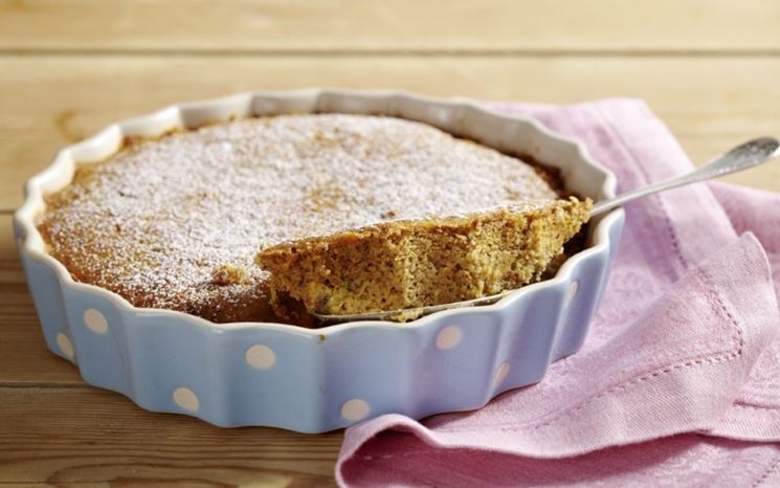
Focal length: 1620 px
**Question:** The polka dot baking dish near column 328, row 353 from the surface at column 59, row 359, distance? I need it in centimeters.
**Answer:** Approximately 14.7 centimetres

**Question:** Let me know the depth of the cake slice near column 422, row 260. I need it in centimeters.
**Answer:** Approximately 67.0 centimetres

**Question:** Please report the distance between the lens and the surface at column 700, row 230. I need it in centimeters.
**Answer:** Approximately 80.7 centimetres

**Question:** For the zucchini cake near column 266, row 202 and the polka dot baking dish near column 328, row 353, which is farther from the camera?
**Answer:** The zucchini cake

**Question:** How much distance separates the camera from the surface at column 518, row 264? I need it in centimeters.
**Answer:** Approximately 68.8 centimetres

